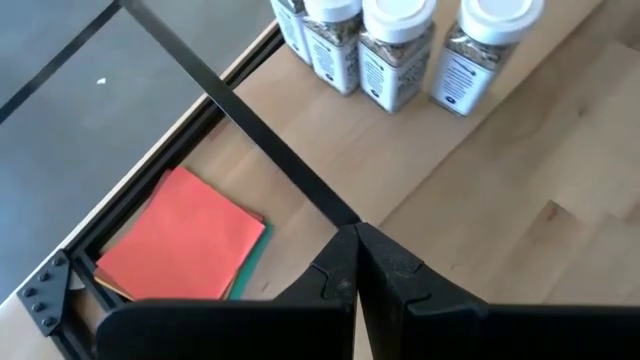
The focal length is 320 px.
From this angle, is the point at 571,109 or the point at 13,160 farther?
the point at 13,160

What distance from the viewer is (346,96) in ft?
0.990

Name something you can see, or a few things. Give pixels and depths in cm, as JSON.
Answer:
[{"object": "red square", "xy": [181, 238], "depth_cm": 32.3}, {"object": "shelf", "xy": [430, 150], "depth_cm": 27.8}]

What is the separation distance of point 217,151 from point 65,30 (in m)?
1.816

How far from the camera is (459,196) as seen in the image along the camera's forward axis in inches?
12.19

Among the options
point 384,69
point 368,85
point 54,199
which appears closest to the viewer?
point 384,69

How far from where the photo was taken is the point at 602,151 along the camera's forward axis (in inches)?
11.84

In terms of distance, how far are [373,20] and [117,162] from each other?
1.438 metres

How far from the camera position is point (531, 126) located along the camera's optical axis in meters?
0.316

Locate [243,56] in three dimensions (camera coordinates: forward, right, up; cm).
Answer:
(36.6, -8.9, 14.3)

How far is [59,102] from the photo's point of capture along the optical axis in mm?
1463

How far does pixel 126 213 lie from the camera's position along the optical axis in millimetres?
346

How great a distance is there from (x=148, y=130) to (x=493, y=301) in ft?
4.658

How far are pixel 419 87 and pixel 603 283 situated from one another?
0.754ft

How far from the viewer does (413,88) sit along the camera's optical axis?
0.275 metres

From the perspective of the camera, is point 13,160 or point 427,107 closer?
point 427,107

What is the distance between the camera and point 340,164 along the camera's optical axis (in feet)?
0.915

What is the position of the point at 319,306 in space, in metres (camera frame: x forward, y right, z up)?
(0.036, 0.000, -0.014)
